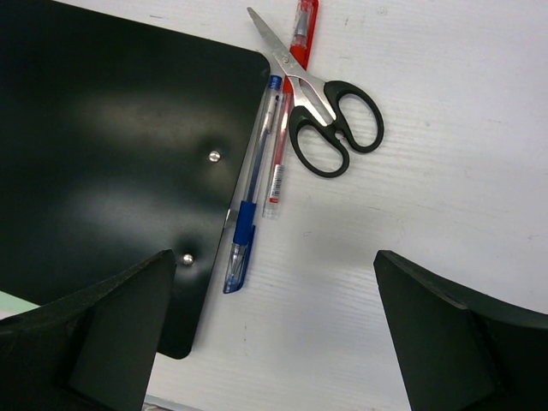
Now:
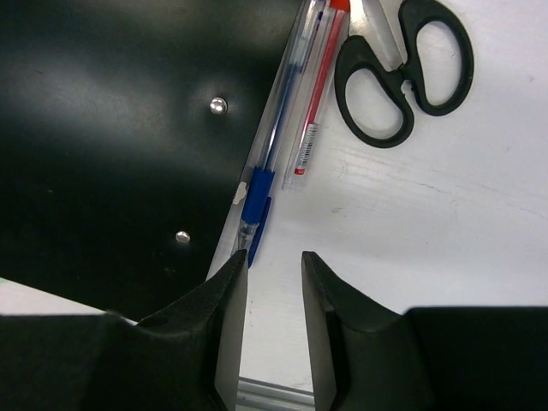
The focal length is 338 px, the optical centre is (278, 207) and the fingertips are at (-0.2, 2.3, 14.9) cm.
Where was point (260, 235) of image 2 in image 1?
[248, 257]
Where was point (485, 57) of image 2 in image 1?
[390, 114]
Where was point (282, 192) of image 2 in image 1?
[263, 220]
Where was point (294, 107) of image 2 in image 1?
[267, 157]
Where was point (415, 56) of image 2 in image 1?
[340, 115]
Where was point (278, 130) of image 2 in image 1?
[256, 173]
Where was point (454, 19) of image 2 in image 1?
[361, 92]
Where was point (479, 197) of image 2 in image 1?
[417, 214]
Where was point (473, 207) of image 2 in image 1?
[415, 223]
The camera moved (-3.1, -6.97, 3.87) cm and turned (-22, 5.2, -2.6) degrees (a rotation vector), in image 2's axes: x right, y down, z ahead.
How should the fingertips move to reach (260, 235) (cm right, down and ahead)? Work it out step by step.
Match in image 1: (248, 257)
Lens distortion: small
Without the rotation = (248, 257) rotated by (22, -5.2, 2.6) degrees = (216, 123)
Shift in y = 123 - 235 = -112 px
Pixels from centre = 123 - 207 = -84 px
Depth = (focal length · move down - pixels from centre · move ahead) / shift = (338 · (-6.97) - (-84) · 3.87) / (-112) = (-2355.86 - (-325.08)) / (-112) = -2030.78 / (-112) = 18.1 cm
Right of the camera = (x - centre x) · depth / focal length = (260 - 278) · 18.1 / 338 = -1.0 cm
Down from the camera = (y - centre y) · depth / focal length = (235 - 207) · 18.1 / 338 = 1.5 cm
Offset = (right, down, depth) - fingertips = (-1.0, 1.5, 18.1) - (-0.2, 2.3, 14.9) = (-0.8, -0.8, 3.2) cm
Would the fingertips close on that exact spot? no
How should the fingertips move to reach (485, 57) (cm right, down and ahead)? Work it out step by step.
Match in image 1: (390, 114)
Lens distortion: small
Without the rotation = (390, 114) rotated by (22, -5.2, 2.6) degrees = (384, -39)
Shift in x = 384 - 485 = -101 px
Pixels from centre = 384 - 278 = 106 px
Depth = (focal length · move right - pixels from centre · move ahead) / shift = (338 · (-3.1) - 106 · 3.87) / (-101) = (-1047.8 - 410.22) / (-101) = -1458.02 / (-101) = 14.4 cm
Right of the camera = (x - centre x) · depth / focal length = (485 - 278) · 14.4 / 338 = 8.8 cm
Down from the camera = (y - centre y) · depth / focal length = (57 - 207) · 14.4 / 338 = -6.4 cm
Offset = (right, down, depth) - fingertips = (8.8, -6.4, 14.4) - (-0.2, 2.3, 14.9) = (9.0, -8.7, -0.5) cm
Would the fingertips close on that exact spot? no
